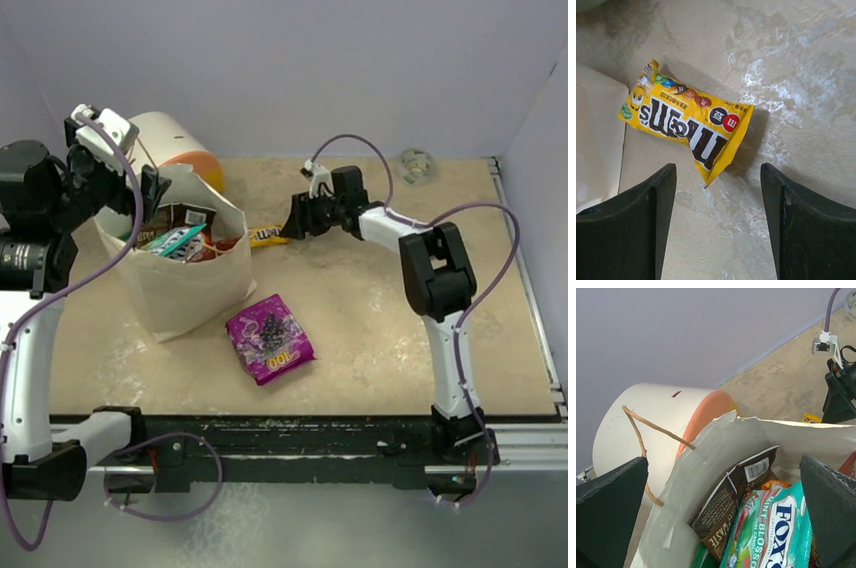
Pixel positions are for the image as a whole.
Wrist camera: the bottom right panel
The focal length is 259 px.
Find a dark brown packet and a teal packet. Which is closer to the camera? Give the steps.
Dark brown packet: pixel (724, 498), depth ≈ 35.5 cm
Teal packet: pixel (777, 528), depth ≈ 29.2 cm
Comparison: 29.2 < 35.5
Answer: teal packet
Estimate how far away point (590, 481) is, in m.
0.10
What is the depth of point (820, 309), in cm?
76.1
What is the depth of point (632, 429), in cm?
39.7
